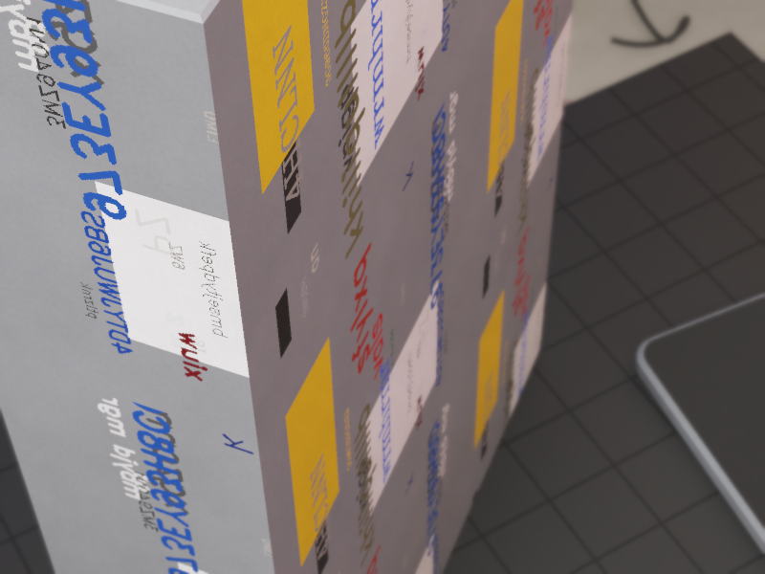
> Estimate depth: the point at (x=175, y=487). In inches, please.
13.2 in
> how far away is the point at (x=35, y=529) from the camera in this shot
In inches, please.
21.8 in
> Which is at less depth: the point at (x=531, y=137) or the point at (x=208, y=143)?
the point at (x=208, y=143)
